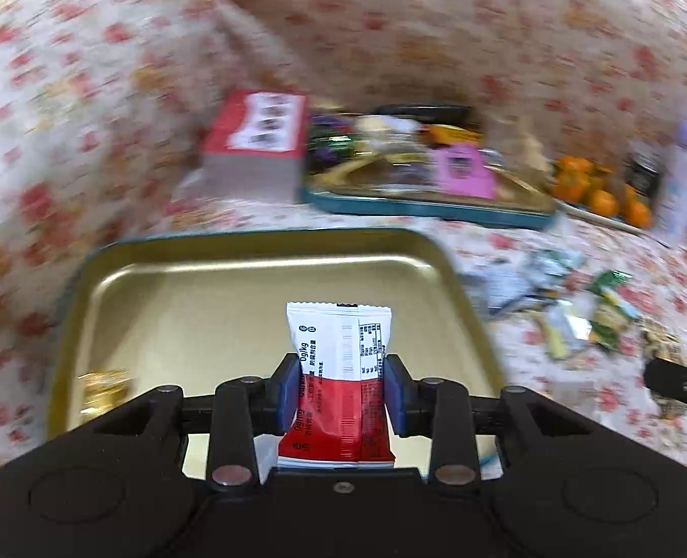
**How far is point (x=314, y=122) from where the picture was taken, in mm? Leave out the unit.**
409

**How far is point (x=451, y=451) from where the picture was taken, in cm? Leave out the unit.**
6.7

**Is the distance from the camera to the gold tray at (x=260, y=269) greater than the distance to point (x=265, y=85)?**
No.

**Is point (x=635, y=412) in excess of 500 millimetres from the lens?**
No.

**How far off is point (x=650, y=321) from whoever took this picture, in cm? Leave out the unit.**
32.0

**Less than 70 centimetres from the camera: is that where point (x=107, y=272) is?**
Yes.

